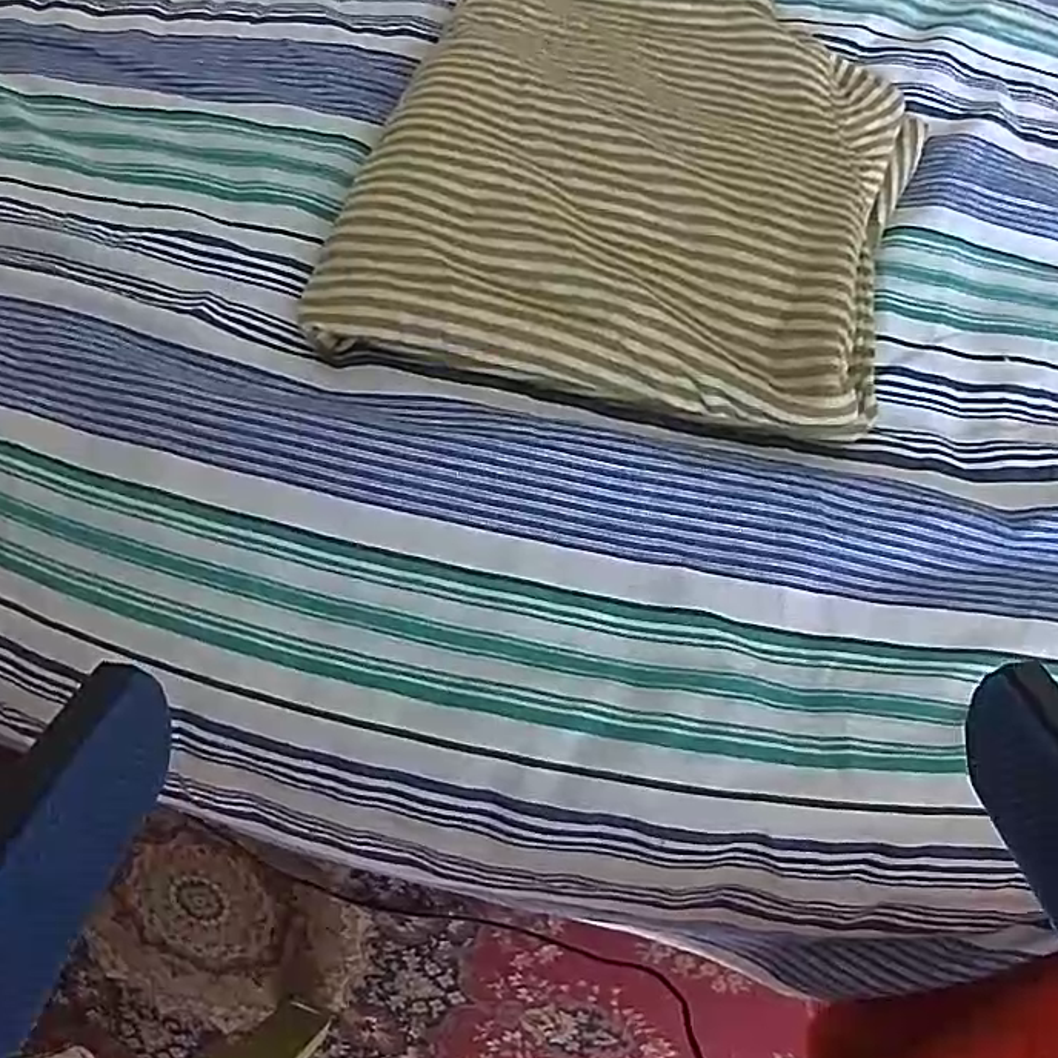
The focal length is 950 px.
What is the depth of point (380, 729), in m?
0.305
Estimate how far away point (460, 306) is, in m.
0.381
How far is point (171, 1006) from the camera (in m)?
0.640
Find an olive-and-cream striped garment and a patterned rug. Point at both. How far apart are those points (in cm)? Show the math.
Olive-and-cream striped garment: at (628, 189), depth ≈ 41.9 cm
Patterned rug: at (474, 1044), depth ≈ 64.6 cm
Gap across the image ≈ 63.0 cm
Depth gap = 64.6 - 41.9 = 22.7 cm
Distance = sqrt(gap across the image^2 + depth gap^2) = sqrt(63.0^2 + 22.7^2) = 67.0 cm
